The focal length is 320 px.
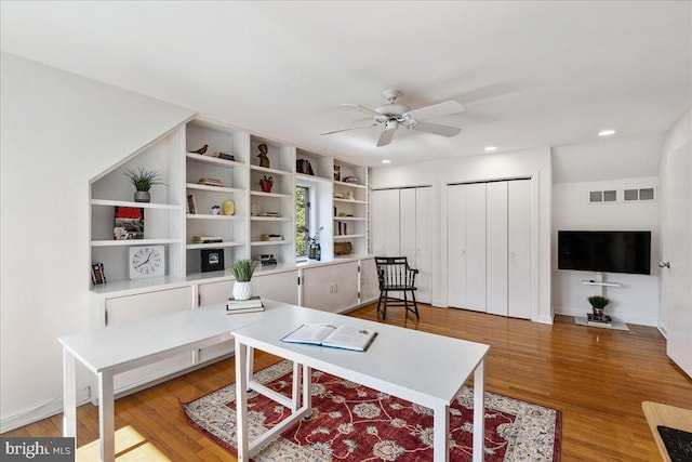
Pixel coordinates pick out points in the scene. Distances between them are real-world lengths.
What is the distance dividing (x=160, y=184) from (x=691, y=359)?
15.9ft

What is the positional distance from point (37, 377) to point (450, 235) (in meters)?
4.77

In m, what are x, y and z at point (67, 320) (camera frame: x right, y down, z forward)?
(-1.99, 0.64, 2.30)

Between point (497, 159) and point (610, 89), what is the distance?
83.6 inches

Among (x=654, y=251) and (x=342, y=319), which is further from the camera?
(x=654, y=251)

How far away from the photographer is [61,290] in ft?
7.48

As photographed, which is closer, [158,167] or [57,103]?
[57,103]

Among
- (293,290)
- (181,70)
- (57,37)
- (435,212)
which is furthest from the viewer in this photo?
(435,212)

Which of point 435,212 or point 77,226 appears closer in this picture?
point 77,226

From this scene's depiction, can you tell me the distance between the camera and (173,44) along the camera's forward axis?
1906 mm

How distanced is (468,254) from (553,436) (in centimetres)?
311

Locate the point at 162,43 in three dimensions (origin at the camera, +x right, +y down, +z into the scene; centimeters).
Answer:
(-108, -110, 190)

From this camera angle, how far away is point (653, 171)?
13.3 feet

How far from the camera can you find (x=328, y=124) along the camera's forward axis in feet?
11.0

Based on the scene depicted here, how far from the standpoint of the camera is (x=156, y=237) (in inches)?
119

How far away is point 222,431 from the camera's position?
6.70 ft

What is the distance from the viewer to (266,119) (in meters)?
3.24

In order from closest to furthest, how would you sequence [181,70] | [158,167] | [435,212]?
[181,70] < [158,167] < [435,212]

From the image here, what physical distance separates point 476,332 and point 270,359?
2.43 metres

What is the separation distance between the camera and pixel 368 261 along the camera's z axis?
527 centimetres

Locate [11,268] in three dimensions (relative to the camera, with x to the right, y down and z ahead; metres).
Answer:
(-2.15, 0.24, 2.07)

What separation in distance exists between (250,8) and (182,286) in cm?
216

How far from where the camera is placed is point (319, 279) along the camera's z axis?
427 cm
